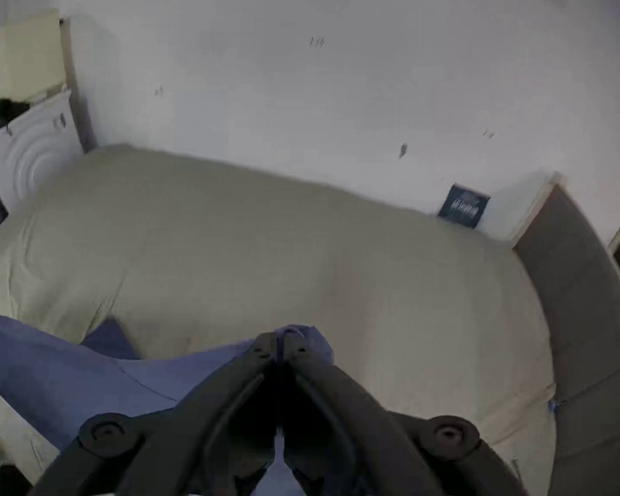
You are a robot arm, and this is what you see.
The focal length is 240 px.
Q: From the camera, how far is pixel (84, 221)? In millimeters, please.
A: Roughly 550 mm from the viewpoint.
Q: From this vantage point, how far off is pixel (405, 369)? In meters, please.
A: Looks like 0.441 m.
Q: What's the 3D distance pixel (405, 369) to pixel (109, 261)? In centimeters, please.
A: The distance is about 73.7 cm.
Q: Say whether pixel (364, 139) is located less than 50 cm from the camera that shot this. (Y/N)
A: N.
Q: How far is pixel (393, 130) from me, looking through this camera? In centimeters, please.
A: Close to 71.4 cm.
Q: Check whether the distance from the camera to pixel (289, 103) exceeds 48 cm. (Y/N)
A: Y.
